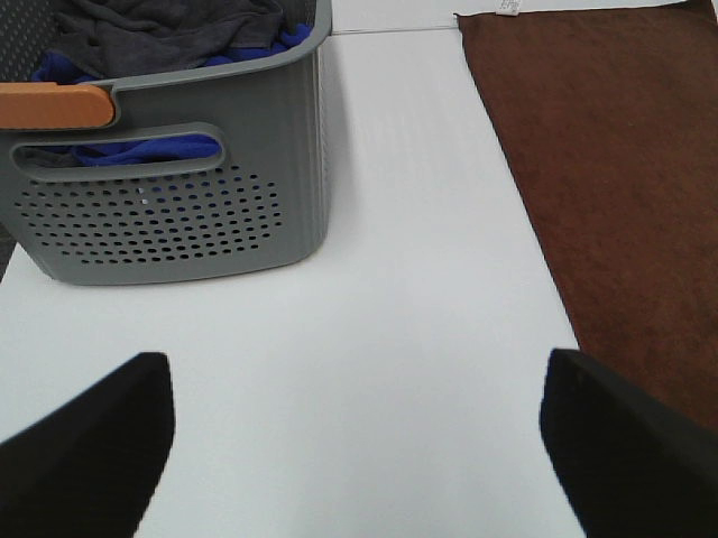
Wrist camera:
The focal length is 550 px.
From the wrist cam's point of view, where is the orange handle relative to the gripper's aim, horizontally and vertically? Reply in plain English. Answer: Slide 15.3 centimeters to the left and 3.7 centimeters up.
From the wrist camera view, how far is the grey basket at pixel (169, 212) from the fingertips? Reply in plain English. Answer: roughly 28.5 centimeters
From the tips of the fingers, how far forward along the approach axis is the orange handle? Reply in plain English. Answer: About 19.6 centimeters, forward only.
